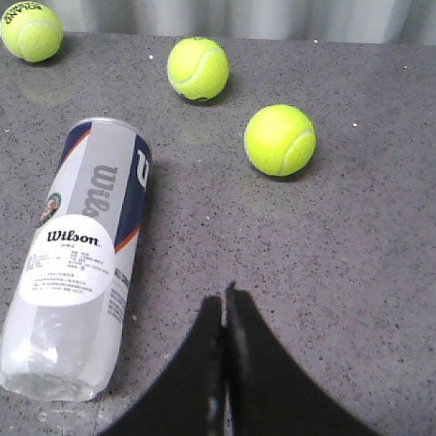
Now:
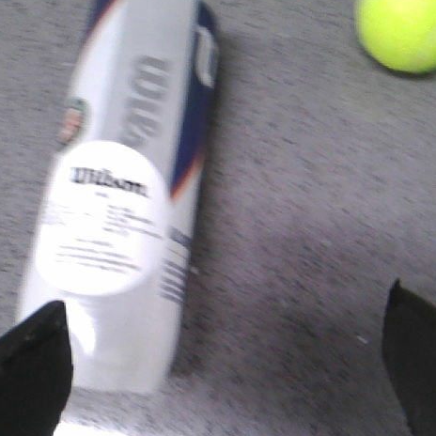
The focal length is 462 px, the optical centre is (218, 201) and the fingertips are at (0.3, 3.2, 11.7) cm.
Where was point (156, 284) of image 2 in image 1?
[104, 302]
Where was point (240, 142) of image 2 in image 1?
[168, 228]
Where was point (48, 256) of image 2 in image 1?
[28, 287]
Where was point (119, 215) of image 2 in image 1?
[79, 257]
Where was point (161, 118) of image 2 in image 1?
[111, 200]
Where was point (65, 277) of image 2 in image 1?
[39, 297]
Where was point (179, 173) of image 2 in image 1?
[122, 236]
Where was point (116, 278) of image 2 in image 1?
[75, 296]
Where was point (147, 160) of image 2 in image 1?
[100, 225]
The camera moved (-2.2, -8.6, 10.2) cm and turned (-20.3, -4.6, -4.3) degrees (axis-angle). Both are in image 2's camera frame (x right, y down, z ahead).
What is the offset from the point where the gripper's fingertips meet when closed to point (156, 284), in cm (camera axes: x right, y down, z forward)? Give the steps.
Same point in image 1: (104, 302)
Lens distortion: small
Corrected for the turn = (104, 302) rotated by (20.3, 4.6, 4.3) degrees = (143, 129)
Parallax in y = 129 - 284 = -155 px
Pixels from centre = 129 - 201 = -72 px
Depth = (focal length × move down - pixels from centre × move ahead) / parallax = (462 × (-8.6) - (-72) × 10.2) / (-155) = (-3973.2 - (-734.4)) / (-155) = -3238.8 / (-155) = 20.9 cm
Right of the camera = (x - centre x) × depth / focal length = (156 - 218) × 20.9 / 462 = -2.8 cm
Down from the camera = (y - centre y) × depth / focal length = (284 - 201) × 20.9 / 462 = 3.8 cm
From the fingertips = (right, down, depth) - fingertips = (-2.8, 3.8, 20.9) - (0.3, 3.2, 11.7) = (-3.1, 0.6, 9.2) cm
Is that point where the fingertips would close? no
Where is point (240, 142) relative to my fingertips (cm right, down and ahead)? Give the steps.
Same point in image 1: (168, 228)
Lens distortion: small
Corrected for the turn = (168, 228) rotated by (20.3, 4.6, 4.3) degrees = (209, 58)
Parallax in y = 58 - 142 = -84 px
Pixels from centre = 58 - 201 = -143 px
Depth = (focal length × move down - pixels from centre × move ahead) / parallax = (462 × (-8.6) - (-143) × 10.2) / (-84) = (-3973.2 - (-1458.6)) / (-84) = -2514.6 / (-84) = 29.9 cm
Right of the camera = (x - centre x) × depth / focal length = (240 - 218) × 29.9 / 462 = 1.4 cm
Down from the camera = (y - centre y) × depth / focal length = (142 - 201) × 29.9 / 462 = -3.8 cm
From the fingertips = (right, down, depth) - fingertips = (1.4, -3.8, 29.9) - (0.3, 3.2, 11.7) = (1.1, -7.0, 18.2) cm
Is that point where the fingertips would close? no
